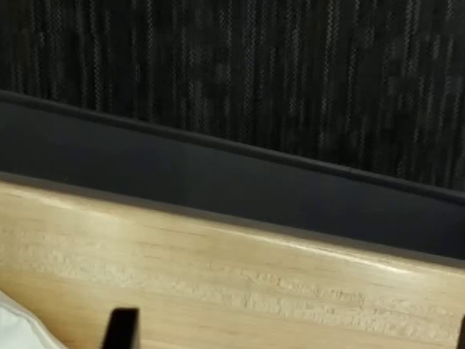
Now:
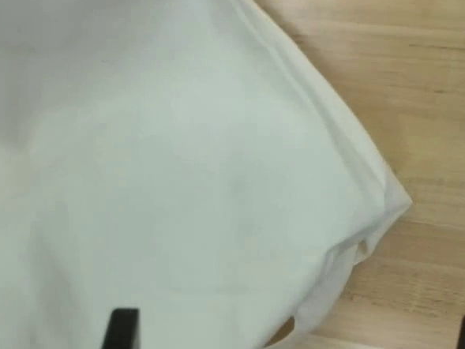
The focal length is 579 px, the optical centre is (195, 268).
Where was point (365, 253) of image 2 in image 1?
out of view
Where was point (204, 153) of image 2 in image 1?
out of view
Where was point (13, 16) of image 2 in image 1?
out of view
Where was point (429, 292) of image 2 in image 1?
out of view
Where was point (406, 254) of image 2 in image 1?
out of view
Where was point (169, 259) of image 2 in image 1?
out of view
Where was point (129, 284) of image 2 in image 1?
out of view
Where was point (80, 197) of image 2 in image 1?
out of view
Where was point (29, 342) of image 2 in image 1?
out of view
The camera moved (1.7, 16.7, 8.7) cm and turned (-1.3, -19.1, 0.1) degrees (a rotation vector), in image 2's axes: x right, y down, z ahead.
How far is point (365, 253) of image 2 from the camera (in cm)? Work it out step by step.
Same point in image 1: out of view, so can't triangulate
Depth by eye ~ 31.9 cm
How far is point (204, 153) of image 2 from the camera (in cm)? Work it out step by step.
Same point in image 1: out of view, so can't triangulate
Depth by eye ~ 27.8 cm
